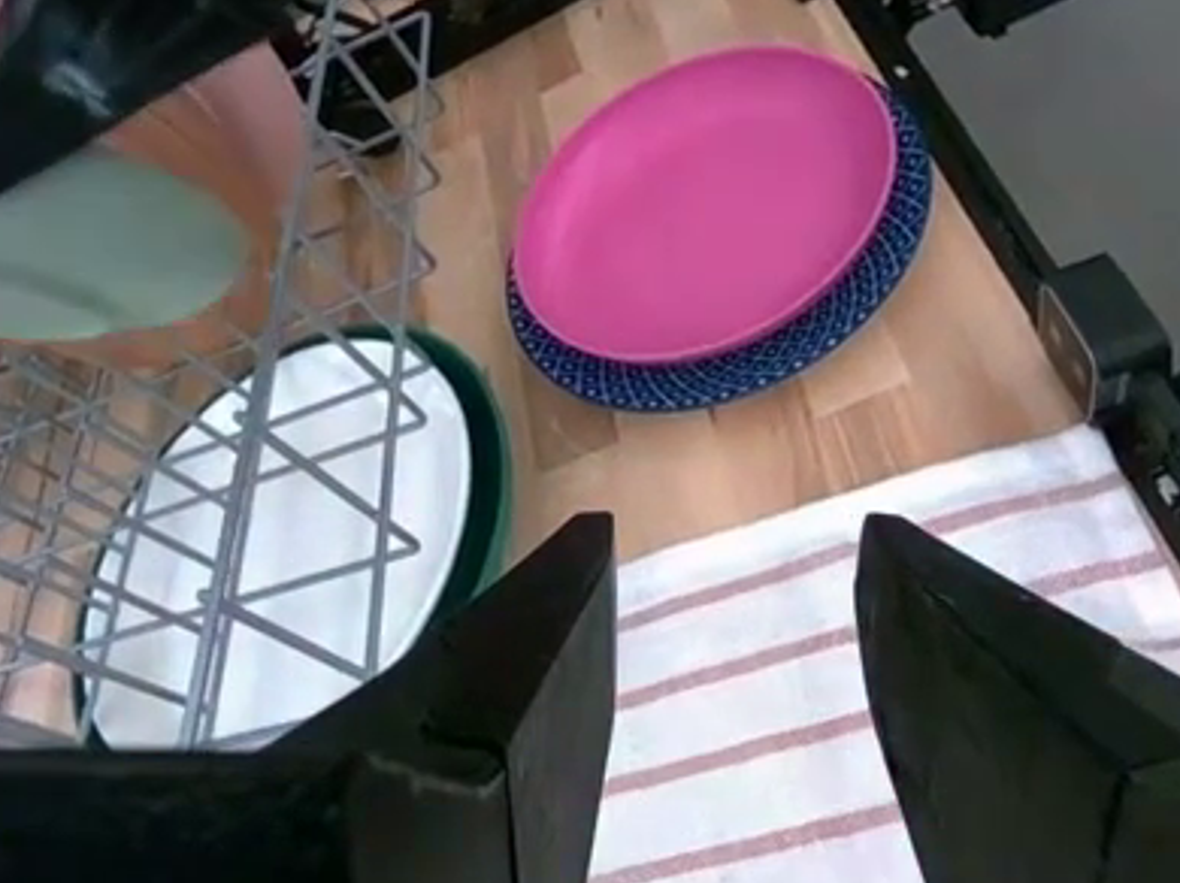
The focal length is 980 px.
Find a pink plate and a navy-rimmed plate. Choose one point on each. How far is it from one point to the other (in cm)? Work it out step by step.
Pink plate: at (706, 201), depth ≈ 50.1 cm
Navy-rimmed plate: at (685, 385), depth ≈ 43.7 cm
Gap in the image plane ≈ 9.6 cm
Depth gap = 50.1 - 43.7 = 6.4 cm
Total distance = √(gap in the image plane² + depth gap²) = √(9.6² + 6.4²) = 11.5 cm
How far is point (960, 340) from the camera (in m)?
0.413
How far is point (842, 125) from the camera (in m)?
0.474
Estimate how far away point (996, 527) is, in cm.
36.1
